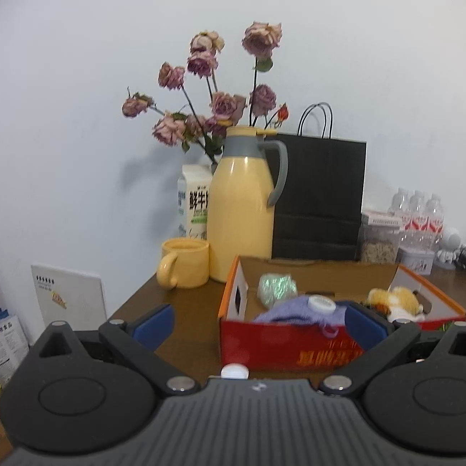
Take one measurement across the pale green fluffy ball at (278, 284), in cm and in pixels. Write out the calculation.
Physical span ≈ 6.4 cm
Opposite edges: (257, 296), (292, 278)
Apparent span = √((292 − 257)² + (296 − 278)²) = 39 px
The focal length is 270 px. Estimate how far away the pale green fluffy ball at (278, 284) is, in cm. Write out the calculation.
Depth = focal length × physical span / apparent span = 270 × 6.4 / 39 = 44.3 cm
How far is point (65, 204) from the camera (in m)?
0.788
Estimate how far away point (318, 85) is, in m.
0.676
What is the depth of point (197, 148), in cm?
73.5
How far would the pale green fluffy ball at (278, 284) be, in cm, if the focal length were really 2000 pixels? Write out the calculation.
Depth = focal length × physical span / apparent span = 2000 × 6.4 / 39 = 328.2 cm
